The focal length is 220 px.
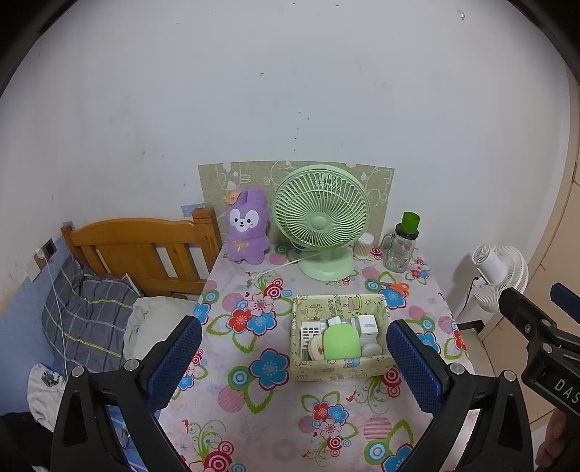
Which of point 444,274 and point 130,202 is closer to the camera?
point 130,202

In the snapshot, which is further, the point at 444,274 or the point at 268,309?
the point at 444,274

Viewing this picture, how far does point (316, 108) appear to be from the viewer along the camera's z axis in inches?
19.68

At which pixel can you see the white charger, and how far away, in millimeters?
(368, 325), 430 millimeters

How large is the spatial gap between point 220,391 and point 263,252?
0.425 m

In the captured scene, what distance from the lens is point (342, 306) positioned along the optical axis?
1.532 feet

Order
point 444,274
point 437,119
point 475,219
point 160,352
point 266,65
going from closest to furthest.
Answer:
point 160,352 → point 266,65 → point 437,119 → point 475,219 → point 444,274

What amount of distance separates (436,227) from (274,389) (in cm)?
75.3

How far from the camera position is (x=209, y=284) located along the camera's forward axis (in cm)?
61.3

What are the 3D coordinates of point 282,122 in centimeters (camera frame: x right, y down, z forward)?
(-2.8, -35.3, 52.8)

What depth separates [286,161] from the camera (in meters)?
0.598

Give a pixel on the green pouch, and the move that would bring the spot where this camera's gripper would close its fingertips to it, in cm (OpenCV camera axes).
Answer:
(342,343), offset (9.7, 14.2, 27.5)

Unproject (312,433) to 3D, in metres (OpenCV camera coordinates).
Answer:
(0.037, 0.328, 0.308)

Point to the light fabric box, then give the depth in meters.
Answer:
(341, 367), 0.336 meters

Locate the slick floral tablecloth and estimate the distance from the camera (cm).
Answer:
[254, 399], 36.3 cm

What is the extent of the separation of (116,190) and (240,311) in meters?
0.677

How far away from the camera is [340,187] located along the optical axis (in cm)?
41.6

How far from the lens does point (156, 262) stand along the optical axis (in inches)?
32.08

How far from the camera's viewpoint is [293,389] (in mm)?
384

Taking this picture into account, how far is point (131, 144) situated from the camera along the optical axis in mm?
534

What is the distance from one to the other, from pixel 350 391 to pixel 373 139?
633mm
